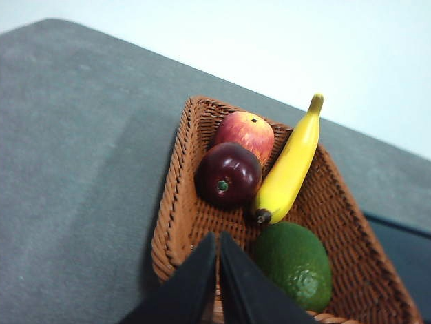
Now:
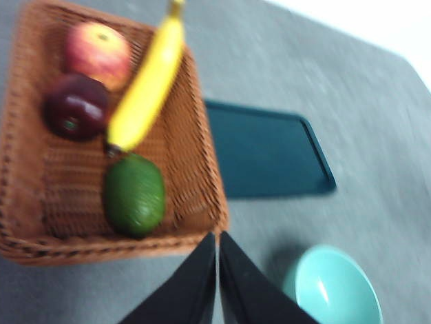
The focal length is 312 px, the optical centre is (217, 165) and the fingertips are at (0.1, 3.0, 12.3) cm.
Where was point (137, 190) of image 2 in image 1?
[303, 253]
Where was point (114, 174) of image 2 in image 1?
[270, 235]
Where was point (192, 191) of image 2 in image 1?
[352, 281]
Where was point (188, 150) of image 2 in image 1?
[337, 234]
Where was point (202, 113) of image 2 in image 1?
[349, 196]
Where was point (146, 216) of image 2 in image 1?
[316, 286]
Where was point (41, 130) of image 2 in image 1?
[193, 193]
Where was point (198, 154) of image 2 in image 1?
[353, 236]
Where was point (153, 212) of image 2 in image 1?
[323, 284]
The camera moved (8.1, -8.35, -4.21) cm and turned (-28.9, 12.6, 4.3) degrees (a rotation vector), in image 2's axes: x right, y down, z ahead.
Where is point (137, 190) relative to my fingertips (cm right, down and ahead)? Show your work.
Same point in image 1: (303, 253)
Lens distortion: small
With the camera's turn undone = (303, 253) rotated by (28.9, -12.6, -4.3) degrees = (231, 87)
Disparity in y = 87 - 190 = -103 px
Pixels from centre = 87 - 165 = -78 px
Depth = (focal length * move down - pixels from centre * move ahead) / disparity = (312 * (-8.35) - (-78) * (-4.21)) / (-103) = (-2605.2 - 328.38) / (-103) = -2933.58 / (-103) = 28.5 cm
Right of the camera = (x - centre x) * depth / focal length = (137 - 217) * 28.5 / 312 = -7.3 cm
Down from the camera = (y - centre y) * depth / focal length = (190 - 165) * 28.5 / 312 = 2.3 cm
From the fingertips = (right, down, depth) - fingertips = (-7.3, 2.3, 28.5) - (0.1, 3.0, 12.3) = (-7.4, -0.7, 16.2) cm
Would the fingertips close on that exact spot? no
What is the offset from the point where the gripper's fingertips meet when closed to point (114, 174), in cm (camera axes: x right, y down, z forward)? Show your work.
Same point in image 1: (270, 235)
Lens distortion: small
With the camera's turn undone = (270, 235) rotated by (28.9, -12.6, -4.3) degrees = (199, 72)
Disparity in y = 72 - 174 = -102 px
Pixels from centre = 72 - 165 = -93 px
Depth = (focal length * move down - pixels from centre * move ahead) / disparity = (312 * (-8.35) - (-93) * (-4.21)) / (-102) = (-2605.2 - 391.53) / (-102) = -2996.73 / (-102) = 29.4 cm
Right of the camera = (x - centre x) * depth / focal length = (114 - 217) * 29.4 / 312 = -9.7 cm
Down from the camera = (y - centre y) * depth / focal length = (174 - 165) * 29.4 / 312 = 0.8 cm
From the fingertips = (right, down, depth) - fingertips = (-9.7, 0.8, 29.4) - (0.1, 3.0, 12.3) = (-9.8, -2.2, 17.1) cm
Would the fingertips close on that exact spot? no
